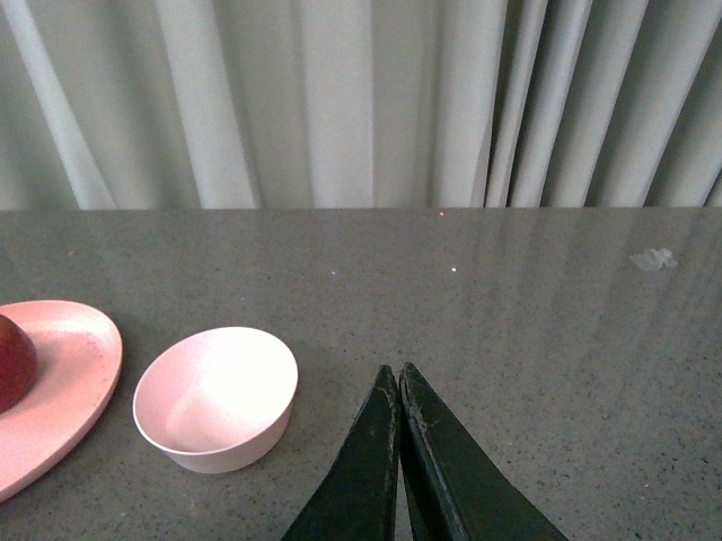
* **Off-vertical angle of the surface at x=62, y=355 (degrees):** 89
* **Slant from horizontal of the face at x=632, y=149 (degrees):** 81
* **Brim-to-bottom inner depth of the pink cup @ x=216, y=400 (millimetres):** 38
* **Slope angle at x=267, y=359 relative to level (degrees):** 64
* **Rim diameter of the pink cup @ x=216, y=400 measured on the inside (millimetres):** 111
